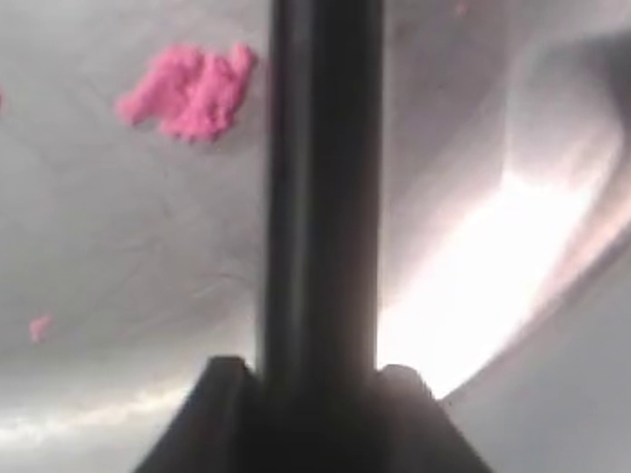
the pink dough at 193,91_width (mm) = 14
